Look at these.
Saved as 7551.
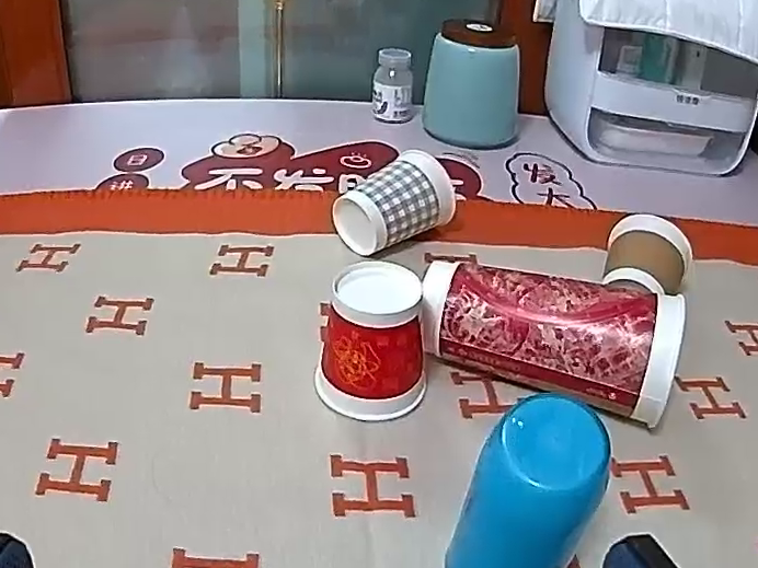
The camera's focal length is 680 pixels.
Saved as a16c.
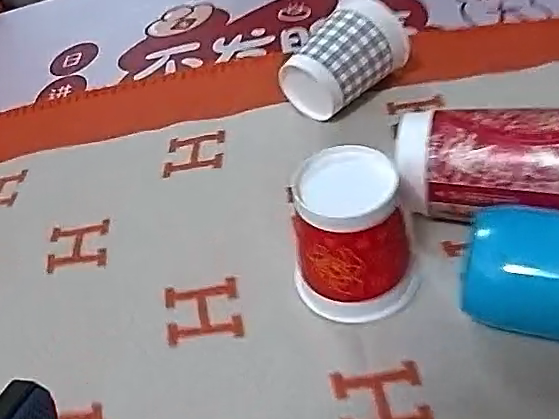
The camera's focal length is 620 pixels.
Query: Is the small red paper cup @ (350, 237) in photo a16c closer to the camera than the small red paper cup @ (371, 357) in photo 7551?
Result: yes
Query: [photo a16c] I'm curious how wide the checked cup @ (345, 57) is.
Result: 6.5 centimeters
